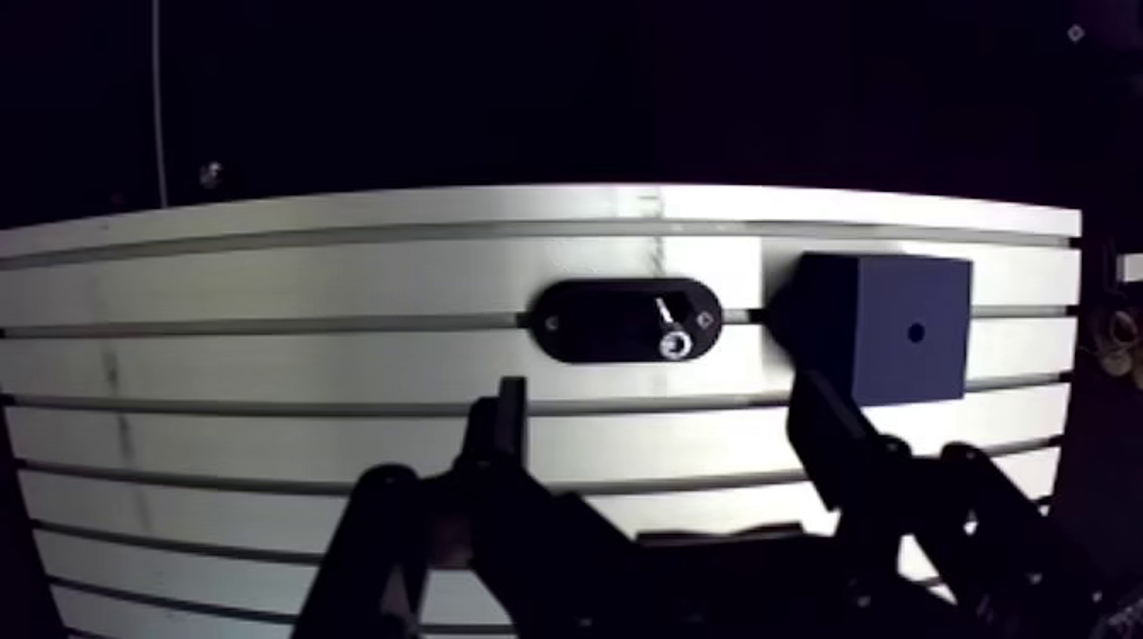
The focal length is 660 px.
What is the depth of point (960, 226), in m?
0.354
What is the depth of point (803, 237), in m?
0.358
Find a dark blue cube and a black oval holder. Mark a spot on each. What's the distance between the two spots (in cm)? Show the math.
Dark blue cube: pixel (883, 327), depth ≈ 29.2 cm
Black oval holder: pixel (626, 320), depth ≈ 34.6 cm
Gap in the image plane ≈ 12.4 cm
Depth gap = 34.6 - 29.2 = 5.4 cm
Total distance = √(gap in the image plane² + depth gap²) = √(12.4² + 5.4²) = 13.5 cm
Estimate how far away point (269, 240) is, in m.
0.354
